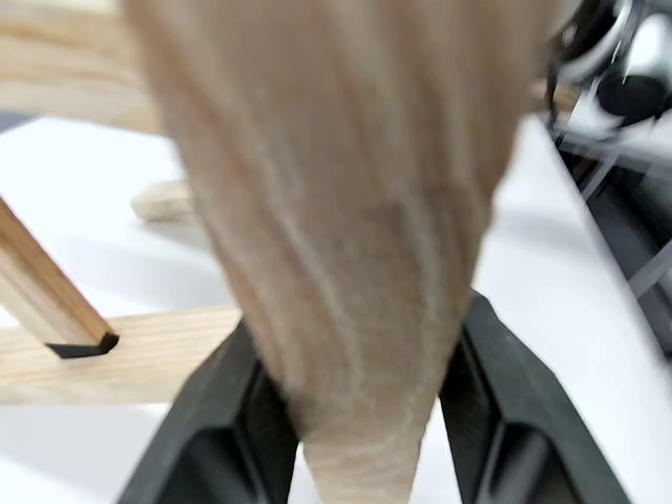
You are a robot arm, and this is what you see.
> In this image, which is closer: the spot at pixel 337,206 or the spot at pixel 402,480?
the spot at pixel 337,206
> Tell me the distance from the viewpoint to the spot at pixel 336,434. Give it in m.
0.068 meters
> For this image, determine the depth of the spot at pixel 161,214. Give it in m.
0.297 meters
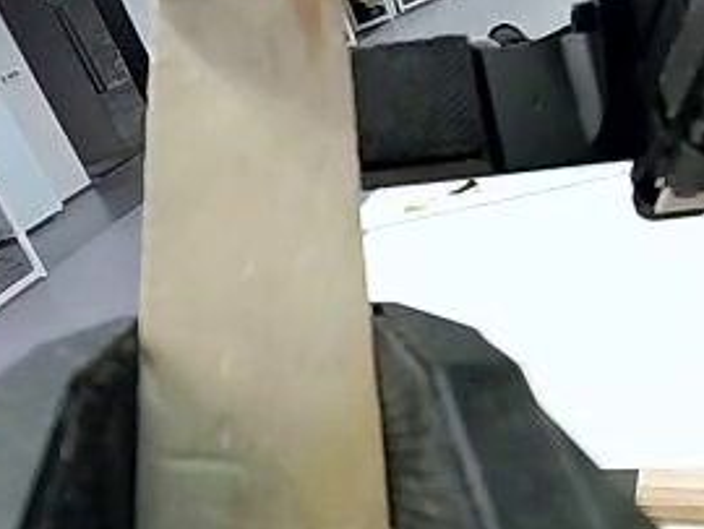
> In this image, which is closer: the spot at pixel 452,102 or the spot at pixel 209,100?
the spot at pixel 209,100
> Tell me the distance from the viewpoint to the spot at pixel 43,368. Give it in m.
0.073 meters
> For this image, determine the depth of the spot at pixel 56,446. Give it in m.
0.063 meters
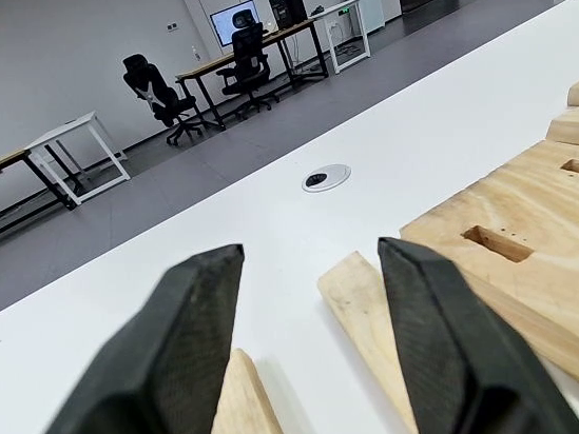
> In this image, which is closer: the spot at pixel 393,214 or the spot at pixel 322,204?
the spot at pixel 393,214
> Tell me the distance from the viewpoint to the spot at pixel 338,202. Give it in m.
0.329 meters
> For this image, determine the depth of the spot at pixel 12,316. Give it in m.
0.361 meters
